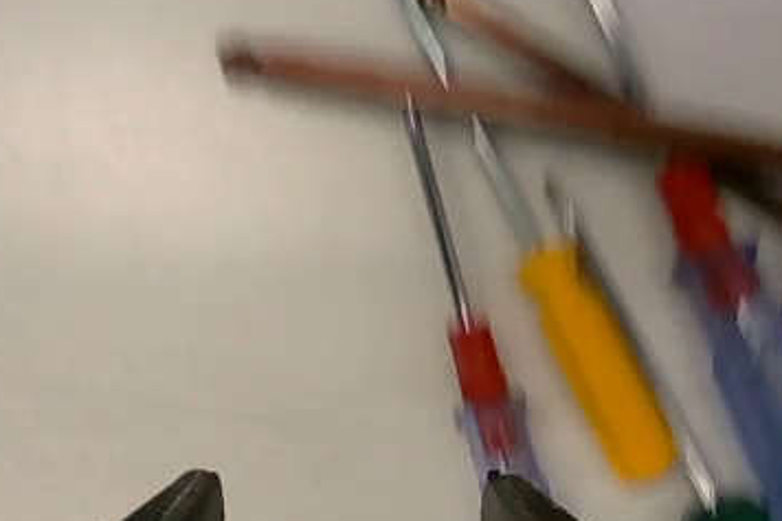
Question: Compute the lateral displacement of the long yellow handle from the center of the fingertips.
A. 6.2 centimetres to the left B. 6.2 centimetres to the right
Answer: B.

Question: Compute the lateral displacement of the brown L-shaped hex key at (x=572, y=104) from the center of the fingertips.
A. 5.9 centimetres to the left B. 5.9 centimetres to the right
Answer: B.

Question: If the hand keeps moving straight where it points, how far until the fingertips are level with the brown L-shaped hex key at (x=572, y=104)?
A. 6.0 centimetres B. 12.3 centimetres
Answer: B.

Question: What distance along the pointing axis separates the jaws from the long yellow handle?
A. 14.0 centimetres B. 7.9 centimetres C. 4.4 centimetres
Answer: B.

